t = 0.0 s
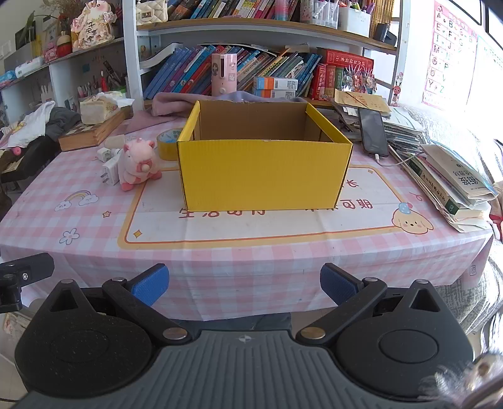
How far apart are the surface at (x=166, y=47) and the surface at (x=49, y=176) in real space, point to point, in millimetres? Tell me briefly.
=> Straight line: 548mm.
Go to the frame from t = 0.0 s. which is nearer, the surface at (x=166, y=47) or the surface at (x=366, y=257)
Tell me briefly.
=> The nearer one is the surface at (x=366, y=257).
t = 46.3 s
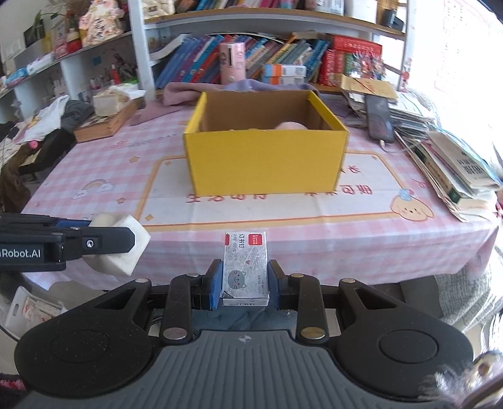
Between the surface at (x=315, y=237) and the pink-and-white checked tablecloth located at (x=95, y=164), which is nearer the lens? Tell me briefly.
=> The nearer one is the surface at (x=315, y=237).
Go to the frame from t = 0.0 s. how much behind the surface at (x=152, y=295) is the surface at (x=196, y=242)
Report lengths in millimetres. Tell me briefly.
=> The surface at (x=196, y=242) is farther by 216mm.
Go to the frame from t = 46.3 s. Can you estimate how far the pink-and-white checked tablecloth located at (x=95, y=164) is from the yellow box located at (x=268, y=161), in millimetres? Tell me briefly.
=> I'd say 445mm.
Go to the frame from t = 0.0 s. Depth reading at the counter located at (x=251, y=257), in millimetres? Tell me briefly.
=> Looks like 302mm.
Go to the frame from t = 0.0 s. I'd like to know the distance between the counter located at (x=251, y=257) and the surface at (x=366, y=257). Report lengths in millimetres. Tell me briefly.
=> Roughly 174mm in a straight line.
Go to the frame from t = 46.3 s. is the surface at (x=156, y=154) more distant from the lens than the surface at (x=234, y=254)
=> yes
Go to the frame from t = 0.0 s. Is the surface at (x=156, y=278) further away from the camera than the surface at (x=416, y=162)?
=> no
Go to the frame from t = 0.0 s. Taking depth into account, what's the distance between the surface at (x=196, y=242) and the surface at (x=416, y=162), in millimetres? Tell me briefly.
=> It's about 551mm.
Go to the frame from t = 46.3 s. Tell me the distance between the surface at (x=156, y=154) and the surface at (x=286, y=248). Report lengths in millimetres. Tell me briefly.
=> 366mm or so.
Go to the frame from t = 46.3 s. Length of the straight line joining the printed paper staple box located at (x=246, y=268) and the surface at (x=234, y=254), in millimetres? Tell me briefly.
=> I'd say 12mm.
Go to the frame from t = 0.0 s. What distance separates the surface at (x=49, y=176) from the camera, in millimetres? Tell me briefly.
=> Depth: 454mm.
